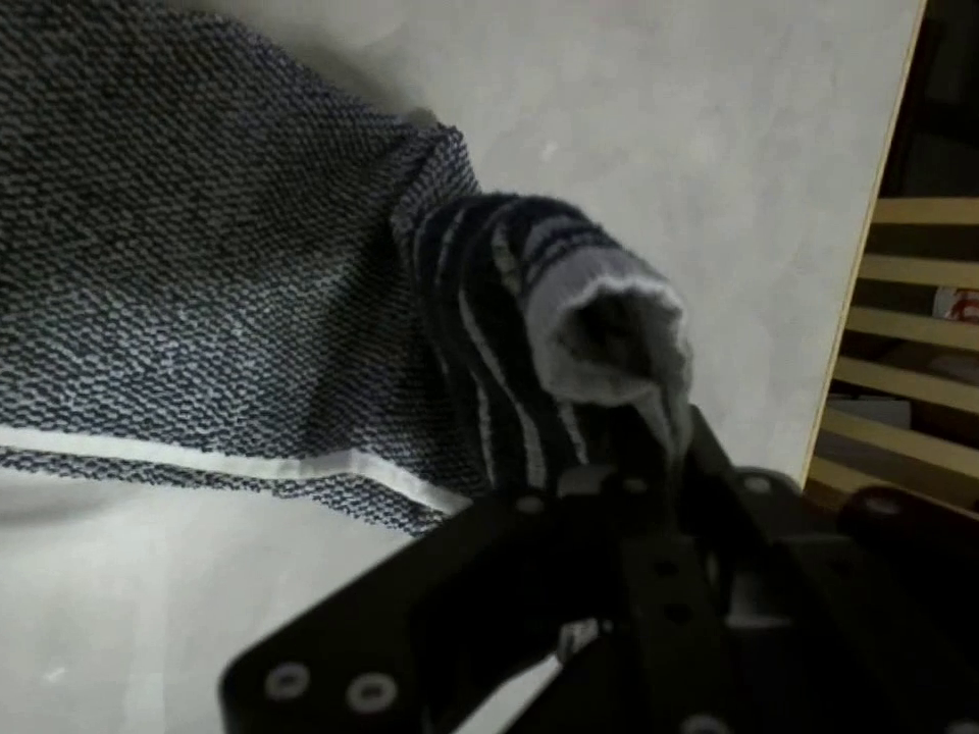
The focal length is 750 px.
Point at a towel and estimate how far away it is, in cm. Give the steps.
Position in the image: (213, 294)
Edge pixels: (237, 488), (304, 66)
Apparent span = sqrt((304 - 237)**2 + (488 - 66)**2) = 427 px
Real span ~ 13.8 cm
Depth = focal length * real span / apparent span = 750 * 13.8 / 427 = 24.2 cm
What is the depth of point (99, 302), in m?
0.21
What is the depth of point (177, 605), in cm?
27.3
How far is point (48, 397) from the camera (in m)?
0.21
